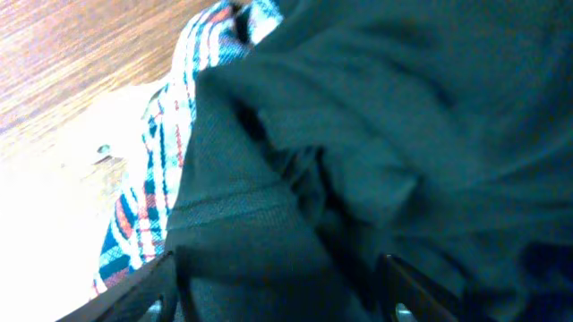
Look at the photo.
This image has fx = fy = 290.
How far are the tips of the gripper jaws from the black fabric at x=349, y=80? Answer in inches. Digits only.
Answer: 2.4
